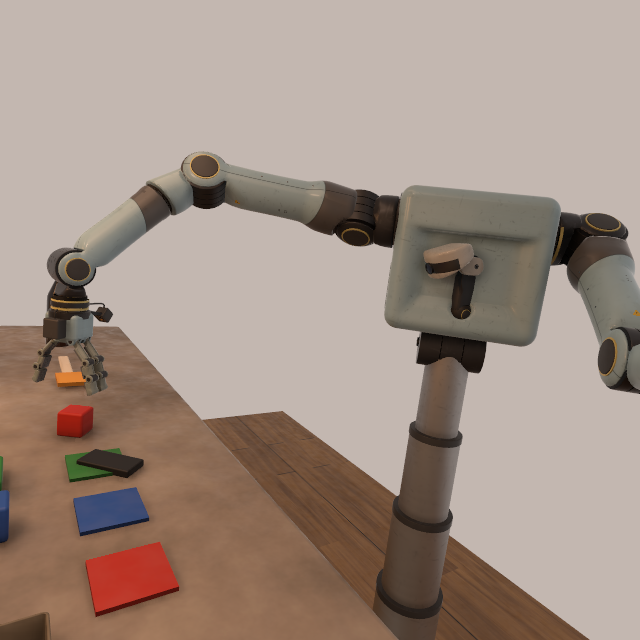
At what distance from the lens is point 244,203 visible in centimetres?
95.3

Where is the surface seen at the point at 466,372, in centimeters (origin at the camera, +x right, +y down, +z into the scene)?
(32.6, 11.7, 100.3)

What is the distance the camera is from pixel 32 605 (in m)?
0.494

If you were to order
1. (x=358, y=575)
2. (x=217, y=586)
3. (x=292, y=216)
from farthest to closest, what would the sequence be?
1. (x=358, y=575)
2. (x=292, y=216)
3. (x=217, y=586)

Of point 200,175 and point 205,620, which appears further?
point 200,175

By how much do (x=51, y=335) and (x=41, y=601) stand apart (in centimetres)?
44.8

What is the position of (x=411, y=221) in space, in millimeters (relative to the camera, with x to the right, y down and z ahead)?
(185, -199, 910)

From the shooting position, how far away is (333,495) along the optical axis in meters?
2.568

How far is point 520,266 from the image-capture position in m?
0.895

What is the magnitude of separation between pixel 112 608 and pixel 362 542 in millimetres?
1893

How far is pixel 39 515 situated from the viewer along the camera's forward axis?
25.35 inches

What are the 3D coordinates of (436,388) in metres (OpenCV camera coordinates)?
(0.259, 0.152, 1.001)

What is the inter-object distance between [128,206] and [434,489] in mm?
879

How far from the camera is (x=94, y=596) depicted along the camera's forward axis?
50.8 centimetres

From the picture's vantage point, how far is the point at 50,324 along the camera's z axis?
799 millimetres

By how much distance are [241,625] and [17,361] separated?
1145 millimetres

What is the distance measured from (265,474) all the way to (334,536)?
2.165 feet

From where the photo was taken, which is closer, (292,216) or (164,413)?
(292,216)

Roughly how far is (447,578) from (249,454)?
141.6 centimetres

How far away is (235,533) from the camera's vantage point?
0.658 meters

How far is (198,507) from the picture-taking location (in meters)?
0.710

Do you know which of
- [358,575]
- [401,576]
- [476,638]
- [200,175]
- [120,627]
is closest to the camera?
[120,627]
